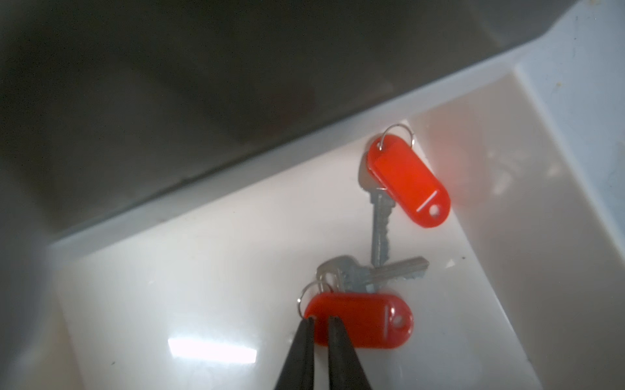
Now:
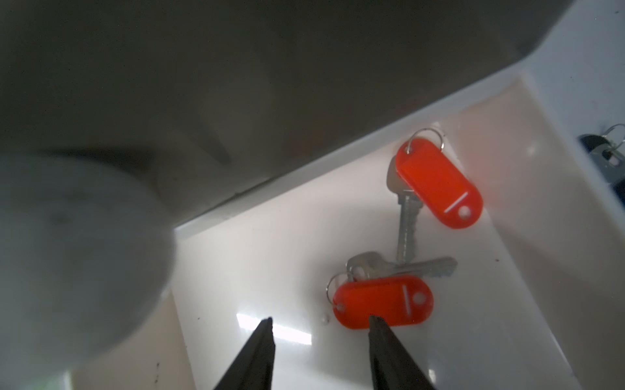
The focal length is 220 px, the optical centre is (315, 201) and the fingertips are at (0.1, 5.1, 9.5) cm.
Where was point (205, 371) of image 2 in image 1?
out of view
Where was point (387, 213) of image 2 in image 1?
[359, 214]
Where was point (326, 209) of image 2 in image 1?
[291, 209]
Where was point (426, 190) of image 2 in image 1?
[398, 188]
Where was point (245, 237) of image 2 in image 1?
[189, 244]
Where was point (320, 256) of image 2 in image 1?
[285, 262]
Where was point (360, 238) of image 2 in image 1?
[331, 241]
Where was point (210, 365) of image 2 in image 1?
out of view
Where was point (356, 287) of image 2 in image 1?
[331, 300]
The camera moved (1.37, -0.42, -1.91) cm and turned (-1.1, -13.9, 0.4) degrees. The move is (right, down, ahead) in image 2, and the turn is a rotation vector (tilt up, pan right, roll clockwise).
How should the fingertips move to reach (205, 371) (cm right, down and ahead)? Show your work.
Same point in image 1: out of view, so can't triangulate
Estimated depth ≈ 15.0 cm
Right of the camera ≈ -7.6 cm
Down from the camera ≈ 10.8 cm
From the fingertips = (right, down, depth) - fingertips = (-7.6, 10.8, 15.0) - (0.1, 5.1, 9.5) = (-7.7, 5.7, 5.5) cm
Would the fingertips close on that exact spot? no
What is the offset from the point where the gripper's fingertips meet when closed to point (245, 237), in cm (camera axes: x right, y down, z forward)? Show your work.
Same point in image 1: (189, 244)
Lens distortion: small
With the camera's turn undone = (189, 244) rotated by (1.1, 13.9, -0.4) degrees = (253, 236)
Shift in x = 253 - 245 = 8 px, too small to triangulate
Estimated depth ≈ 15.7 cm
Right of the camera ≈ -5.0 cm
Down from the camera ≈ 2.3 cm
From the fingertips = (right, down, depth) - fingertips = (-5.0, 2.3, 15.7) - (0.1, 5.1, 9.5) = (-5.1, -2.8, 6.2) cm
Would the fingertips close on that exact spot? no
